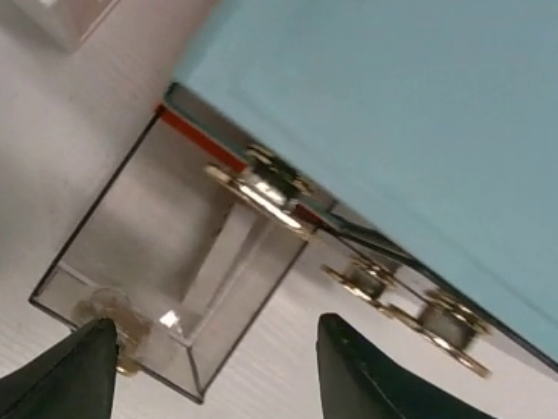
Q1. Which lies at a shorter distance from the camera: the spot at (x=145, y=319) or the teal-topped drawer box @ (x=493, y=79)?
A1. the teal-topped drawer box @ (x=493, y=79)

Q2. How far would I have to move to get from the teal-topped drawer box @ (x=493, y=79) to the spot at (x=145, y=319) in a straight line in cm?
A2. 17.8 cm

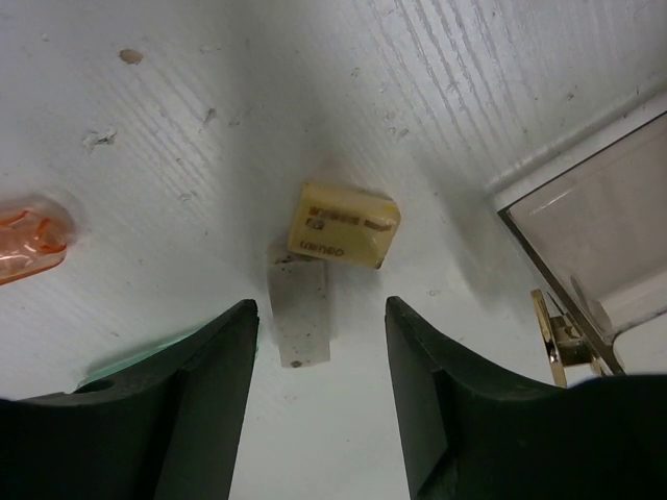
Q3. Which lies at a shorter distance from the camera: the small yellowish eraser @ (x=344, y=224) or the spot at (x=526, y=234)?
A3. the small yellowish eraser @ (x=344, y=224)

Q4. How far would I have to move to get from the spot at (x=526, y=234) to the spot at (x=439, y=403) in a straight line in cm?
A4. 10.3 cm

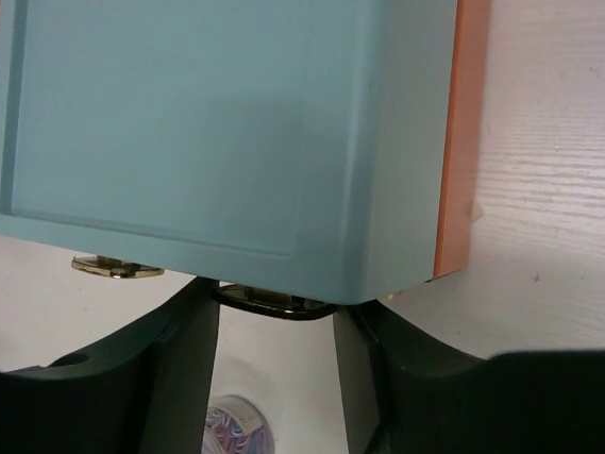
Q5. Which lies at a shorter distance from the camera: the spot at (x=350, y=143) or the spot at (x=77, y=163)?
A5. the spot at (x=350, y=143)

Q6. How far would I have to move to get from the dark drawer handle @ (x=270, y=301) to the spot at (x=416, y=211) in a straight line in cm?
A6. 5.0 cm

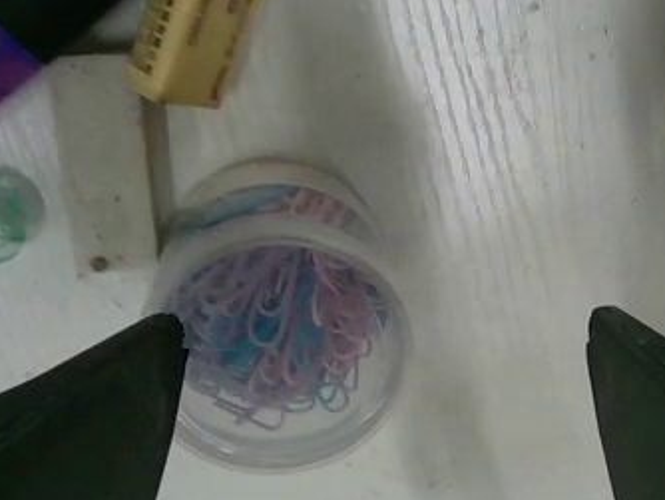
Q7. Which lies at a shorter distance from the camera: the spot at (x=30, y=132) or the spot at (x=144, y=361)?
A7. the spot at (x=144, y=361)

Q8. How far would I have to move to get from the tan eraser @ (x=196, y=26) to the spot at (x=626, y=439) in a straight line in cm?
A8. 12.2 cm

